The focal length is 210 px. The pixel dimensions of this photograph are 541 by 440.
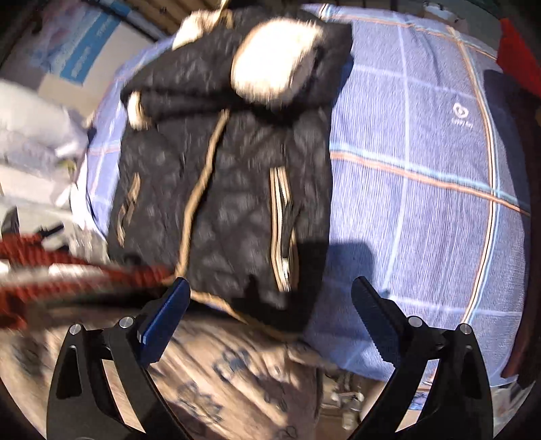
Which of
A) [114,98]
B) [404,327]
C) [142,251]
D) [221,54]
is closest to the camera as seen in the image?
[404,327]

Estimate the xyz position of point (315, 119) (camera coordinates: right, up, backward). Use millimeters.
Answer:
(57, 124, -228)

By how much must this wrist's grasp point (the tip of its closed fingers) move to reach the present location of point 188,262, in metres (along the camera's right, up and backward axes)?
(-0.112, -0.020, -0.141)

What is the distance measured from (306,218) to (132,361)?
0.218 m

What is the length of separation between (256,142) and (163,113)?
0.190m

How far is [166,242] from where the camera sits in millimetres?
280

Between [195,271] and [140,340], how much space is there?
21.8 centimetres

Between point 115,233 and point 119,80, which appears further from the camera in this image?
point 119,80

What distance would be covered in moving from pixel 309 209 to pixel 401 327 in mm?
185

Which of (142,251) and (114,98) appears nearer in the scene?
(142,251)

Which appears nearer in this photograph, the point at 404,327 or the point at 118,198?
the point at 404,327

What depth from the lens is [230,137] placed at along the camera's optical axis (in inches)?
10.56

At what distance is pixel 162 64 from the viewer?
0.819 feet

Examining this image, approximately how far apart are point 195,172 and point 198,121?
0.091 m

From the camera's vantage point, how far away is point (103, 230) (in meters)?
0.459

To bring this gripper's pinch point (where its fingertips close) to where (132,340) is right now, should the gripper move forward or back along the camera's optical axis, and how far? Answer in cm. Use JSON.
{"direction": "back", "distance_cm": 7.3}

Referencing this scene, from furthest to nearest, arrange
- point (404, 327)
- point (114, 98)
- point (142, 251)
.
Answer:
point (114, 98) > point (142, 251) > point (404, 327)

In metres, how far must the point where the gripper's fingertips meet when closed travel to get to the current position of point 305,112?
0.211

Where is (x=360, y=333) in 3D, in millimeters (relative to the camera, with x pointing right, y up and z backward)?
(132, -159, -244)

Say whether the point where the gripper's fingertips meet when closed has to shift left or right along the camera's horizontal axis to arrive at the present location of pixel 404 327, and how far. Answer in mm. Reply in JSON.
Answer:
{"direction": "right", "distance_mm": 53}

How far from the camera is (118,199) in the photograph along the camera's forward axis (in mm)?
346

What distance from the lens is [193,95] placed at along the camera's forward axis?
25.4 centimetres

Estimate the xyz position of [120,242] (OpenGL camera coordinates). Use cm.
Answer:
(-29.0, -4.1, -33.1)

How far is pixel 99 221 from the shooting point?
475 millimetres

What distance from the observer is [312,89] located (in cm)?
21.9

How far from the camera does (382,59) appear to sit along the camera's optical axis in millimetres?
234

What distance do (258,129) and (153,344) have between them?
0.858ft
